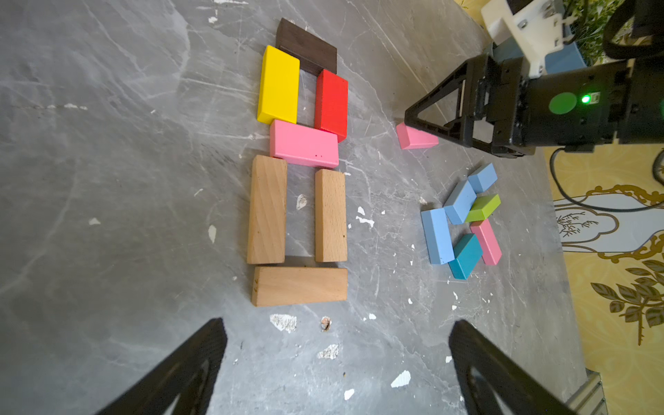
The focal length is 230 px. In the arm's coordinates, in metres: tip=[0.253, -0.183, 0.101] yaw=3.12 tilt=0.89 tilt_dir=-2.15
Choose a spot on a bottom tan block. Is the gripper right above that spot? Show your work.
Bottom tan block: at (300, 285)
Going straight down, the gripper lands at: (271, 304)
Gap right in the image ≈ 0.021 m
Gap up in the image ≈ 0.010 m
Image right, in the arm's axes = (cos(yaw), sin(yaw)) = (cos(3.12), sin(3.12)) = (-1.000, 0.022)
Image up, in the arm's axes = (-sin(yaw), cos(yaw)) = (-0.022, -1.000)
Move = gap right · image right + gap up · image up = 0.021 · (-1.000, 0.022) + 0.010 · (-0.022, -1.000) = (-0.021, -0.010) m
Goal = tip + move = (0.253, -0.183) + (-0.021, -0.010) = (0.232, -0.193) m
Distance to move = √((-0.021)² + (-0.010)²) = 0.023 m
Lined up (within 0.02 m)? 0.023 ≥ 0.02, so no
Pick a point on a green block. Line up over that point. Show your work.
Green block: at (483, 208)
Going straight down, the gripper lands at: (271, 304)
Gap right in the image ≈ 0.276 m
Gap up in the image ≈ 0.092 m
Image right, in the arm's axes = (cos(yaw), sin(yaw)) = (cos(3.12), sin(3.12)) = (-1.000, 0.022)
Image up, in the arm's axes = (-sin(yaw), cos(yaw)) = (-0.022, -1.000)
Move = gap right · image right + gap up · image up = 0.276 · (-1.000, 0.022) + 0.092 · (-0.022, -1.000) = (-0.278, -0.086) m
Goal = tip + move = (0.253, -0.183) + (-0.278, -0.086) = (-0.025, -0.269) m
Distance to move = √((-0.278)² + (-0.086)²) = 0.291 m
Lined up already (within 0.02 m)? 0.291 ≥ 0.02, so no
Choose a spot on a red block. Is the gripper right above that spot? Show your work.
Red block: at (332, 103)
Going straight down, the gripper lands at: (271, 304)
Gap right in the image ≈ 0.046 m
Gap up in the image ≈ 0.163 m
Image right, in the arm's axes = (cos(yaw), sin(yaw)) = (cos(3.12), sin(3.12)) = (-1.000, 0.022)
Image up, in the arm's axes = (-sin(yaw), cos(yaw)) = (-0.022, -1.000)
Move = gap right · image right + gap up · image up = 0.046 · (-1.000, 0.022) + 0.163 · (-0.022, -1.000) = (-0.050, -0.162) m
Goal = tip + move = (0.253, -0.183) + (-0.050, -0.162) = (0.203, -0.345) m
Distance to move = √((-0.050)² + (-0.162)²) = 0.170 m
Lined up (within 0.02 m)? 0.170 ≥ 0.02, so no
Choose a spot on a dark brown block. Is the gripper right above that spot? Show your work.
Dark brown block: at (307, 47)
Going straight down, the gripper lands at: (271, 304)
Gap right in the image ≈ 0.020 m
Gap up in the image ≈ 0.208 m
Image right, in the arm's axes = (cos(yaw), sin(yaw)) = (cos(3.12), sin(3.12)) = (-1.000, 0.022)
Image up, in the arm's axes = (-sin(yaw), cos(yaw)) = (-0.022, -1.000)
Move = gap right · image right + gap up · image up = 0.020 · (-1.000, 0.022) + 0.208 · (-0.022, -1.000) = (-0.025, -0.208) m
Goal = tip + move = (0.253, -0.183) + (-0.025, -0.208) = (0.228, -0.391) m
Distance to move = √((-0.025)² + (-0.208)²) = 0.209 m
Lined up (within 0.02 m)? 0.209 ≥ 0.02, so no
